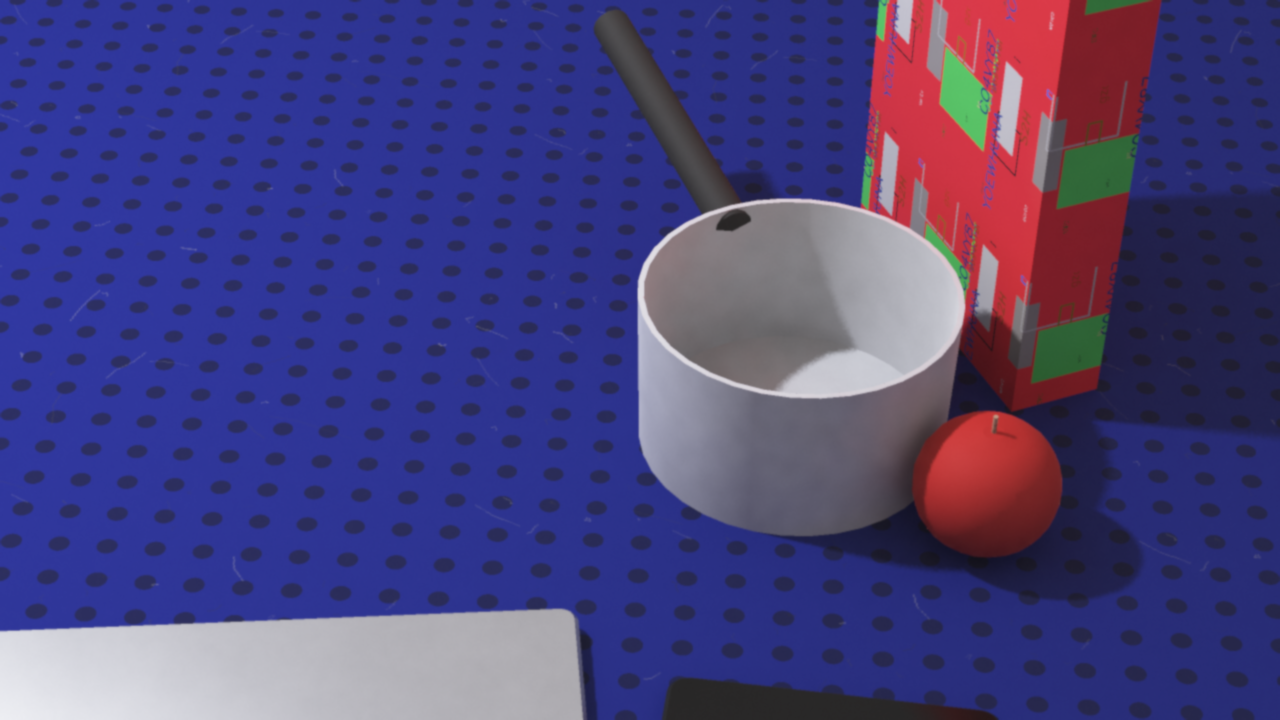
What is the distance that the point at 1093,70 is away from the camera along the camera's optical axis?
52.07 inches

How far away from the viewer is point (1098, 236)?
1396 millimetres

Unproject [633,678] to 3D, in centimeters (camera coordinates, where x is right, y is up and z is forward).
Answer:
(-0.3, -15.5, 129.0)

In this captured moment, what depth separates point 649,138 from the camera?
1.654 metres

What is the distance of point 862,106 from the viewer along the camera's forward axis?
1.687 metres

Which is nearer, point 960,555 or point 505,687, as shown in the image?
point 505,687

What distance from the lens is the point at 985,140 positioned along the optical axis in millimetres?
1406

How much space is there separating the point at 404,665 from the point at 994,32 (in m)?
0.443

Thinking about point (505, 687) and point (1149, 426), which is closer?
point (505, 687)

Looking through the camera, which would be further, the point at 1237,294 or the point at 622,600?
the point at 1237,294

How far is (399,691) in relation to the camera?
49.74 inches

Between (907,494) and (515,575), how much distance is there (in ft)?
0.691

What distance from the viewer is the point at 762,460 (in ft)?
4.399

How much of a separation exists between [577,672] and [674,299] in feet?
0.824

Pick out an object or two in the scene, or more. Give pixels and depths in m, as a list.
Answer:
- pot (784, 333): 1.494 m

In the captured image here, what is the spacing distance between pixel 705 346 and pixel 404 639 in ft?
0.928

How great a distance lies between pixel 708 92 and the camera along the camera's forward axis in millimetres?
1696

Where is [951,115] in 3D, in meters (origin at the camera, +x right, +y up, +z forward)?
(0.169, 0.133, 1.436)
